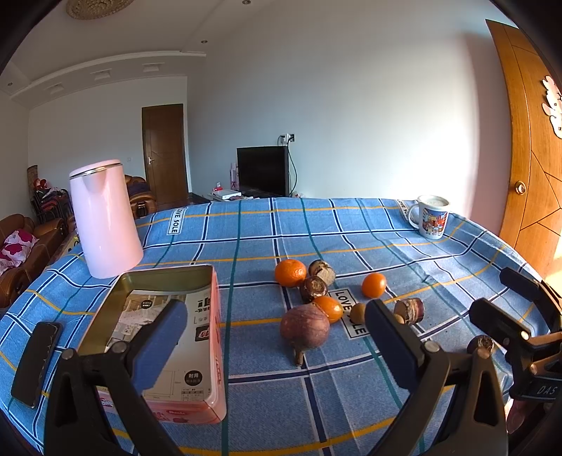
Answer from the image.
<question>The surface at column 278, row 135 — depth?
[A] 4 ft [B] 6 ft [C] 9 ft</question>
<answer>[B]</answer>
<question>checking depth order, the surface at column 435, row 109 or the surface at column 181, row 113 nearer the camera?
[A] the surface at column 181, row 113 [B] the surface at column 435, row 109</question>
<answer>[B]</answer>
<question>Which one is more distant from the lens: the surface at column 301, row 99 or the surface at column 138, row 115?
[A] the surface at column 301, row 99 [B] the surface at column 138, row 115</question>
<answer>[B]</answer>
<question>Roughly how far is the surface at column 278, row 135 from the surface at column 336, row 78 in the actual scene? Round it.</question>
<answer>3 ft</answer>
<question>Does the surface at column 336, row 78 lie farther from the camera than the surface at column 444, row 279?
[A] No [B] Yes</question>
<answer>[B]</answer>
<question>How far is it from the surface at column 138, row 115 over to the surface at column 435, row 109?
[A] 15 ft [B] 24 ft [C] 9 ft</question>
<answer>[A]</answer>
